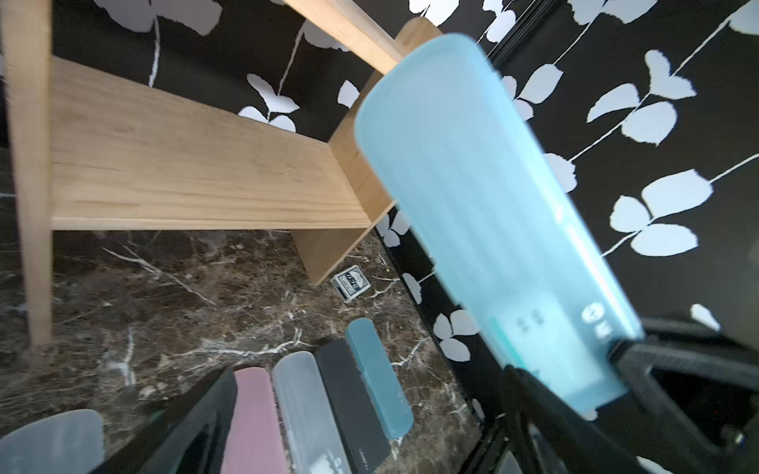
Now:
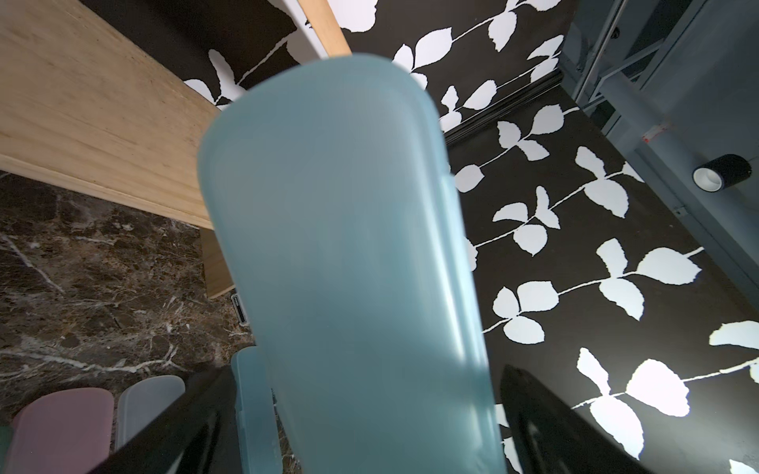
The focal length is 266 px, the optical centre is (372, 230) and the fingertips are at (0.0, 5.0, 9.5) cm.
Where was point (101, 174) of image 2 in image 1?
[201, 211]
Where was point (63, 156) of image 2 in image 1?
[173, 206]
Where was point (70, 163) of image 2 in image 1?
[180, 210]
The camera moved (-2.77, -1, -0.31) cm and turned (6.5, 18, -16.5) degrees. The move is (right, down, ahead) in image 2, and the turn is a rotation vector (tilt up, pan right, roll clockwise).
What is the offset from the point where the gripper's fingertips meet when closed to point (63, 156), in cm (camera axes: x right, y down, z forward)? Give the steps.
In image 1: (173, 206)
Lens distortion: small
Corrected for the turn = (173, 206) rotated by (-6.5, -18, 16.5) degrees = (22, 143)
Shift in x = 22 - 63 = -41 px
Pixels from centre = 22 - 372 = -350 px
Depth = (focal length * move right - pixels from centre * move ahead) / shift = (266 * (-2.77) - (-350) * (-0.31)) / (-41) = (-736.82 - 108.5) / (-41) = -845.32 / (-41) = 20.6 cm
Right of the camera: about -24.0 cm
Down from the camera: about -5.4 cm
From the fingertips = (right, down, depth) - fingertips = (-24.0, -5.4, 20.6) - (0.0, 5.0, 9.5) = (-24.0, -10.4, 11.1) cm
Between the fingers? no
